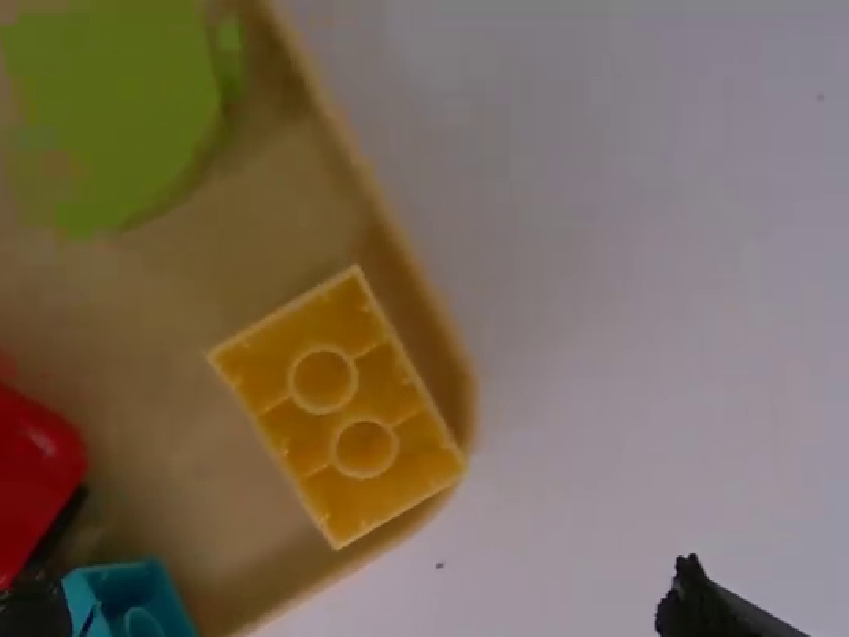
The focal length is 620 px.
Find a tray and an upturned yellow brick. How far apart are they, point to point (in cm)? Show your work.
Tray: pixel (355, 174), depth ≈ 12.7 cm
Upturned yellow brick: pixel (341, 415), depth ≈ 12.3 cm
Offset in the image plane ≈ 5.0 cm
Depth offset = 12.7 − 12.3 = 0.4 cm
Distance = √(offset in the image plane² + depth offset²) = √(5.0² + 0.4²) = 5.0 cm
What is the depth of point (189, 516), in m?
0.14
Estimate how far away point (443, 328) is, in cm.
13.2
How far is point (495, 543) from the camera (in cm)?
16.2
